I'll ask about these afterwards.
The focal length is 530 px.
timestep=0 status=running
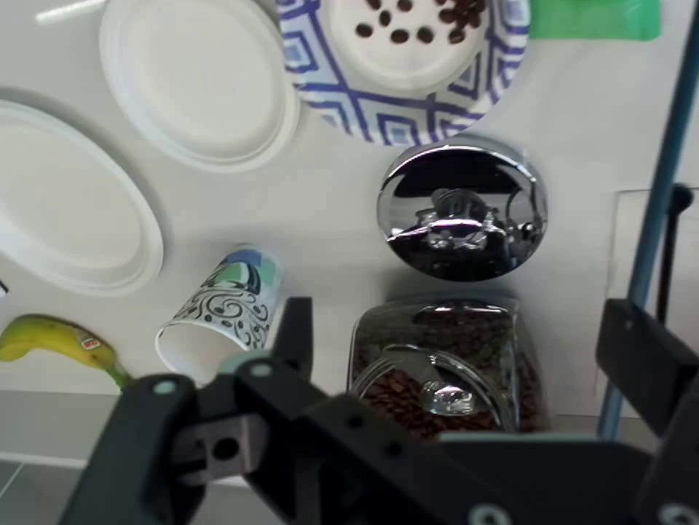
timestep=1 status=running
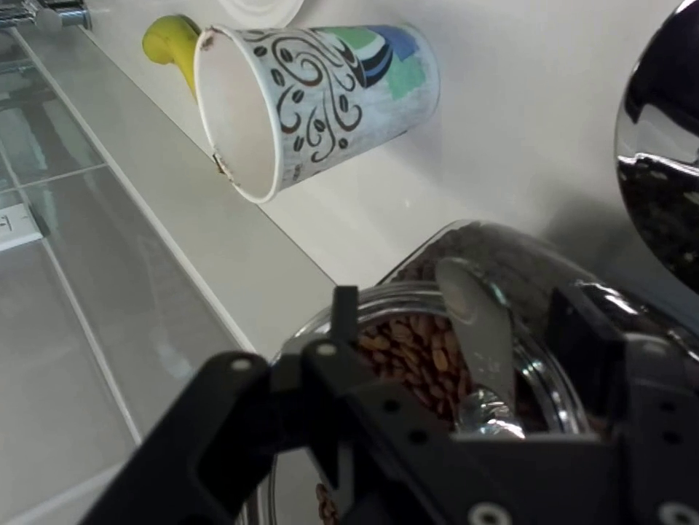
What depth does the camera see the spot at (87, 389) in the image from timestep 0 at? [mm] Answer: 747
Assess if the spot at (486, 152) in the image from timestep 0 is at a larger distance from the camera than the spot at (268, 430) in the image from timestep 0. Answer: Yes.
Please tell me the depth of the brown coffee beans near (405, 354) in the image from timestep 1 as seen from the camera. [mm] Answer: 210
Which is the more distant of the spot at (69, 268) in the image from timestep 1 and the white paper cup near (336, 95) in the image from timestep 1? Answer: spot at (69, 268) in the image from timestep 1
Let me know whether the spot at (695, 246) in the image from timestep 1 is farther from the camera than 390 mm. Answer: No.
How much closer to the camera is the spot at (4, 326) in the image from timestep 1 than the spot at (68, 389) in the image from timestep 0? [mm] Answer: 314
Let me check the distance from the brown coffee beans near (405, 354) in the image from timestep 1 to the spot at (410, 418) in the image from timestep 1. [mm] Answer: 119
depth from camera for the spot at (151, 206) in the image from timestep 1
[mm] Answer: 568
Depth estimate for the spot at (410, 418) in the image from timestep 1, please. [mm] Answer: 91
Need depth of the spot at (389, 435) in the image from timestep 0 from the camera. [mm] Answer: 87
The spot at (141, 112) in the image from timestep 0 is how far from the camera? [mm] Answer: 420
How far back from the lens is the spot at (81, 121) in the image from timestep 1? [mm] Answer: 718
